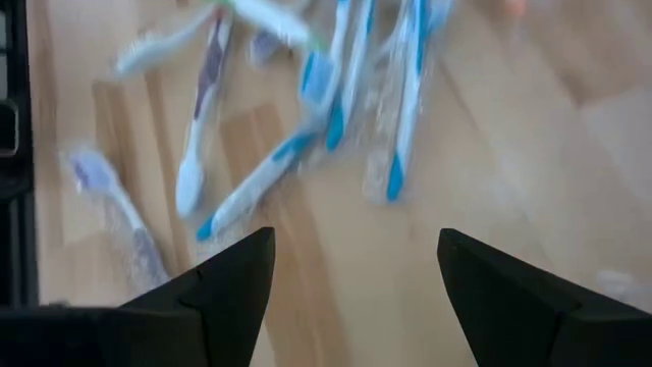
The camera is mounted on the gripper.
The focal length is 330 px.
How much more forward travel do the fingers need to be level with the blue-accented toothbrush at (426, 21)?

about 3.5 in

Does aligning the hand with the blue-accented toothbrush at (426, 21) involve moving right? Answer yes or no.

yes

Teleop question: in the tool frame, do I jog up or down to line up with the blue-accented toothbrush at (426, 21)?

up

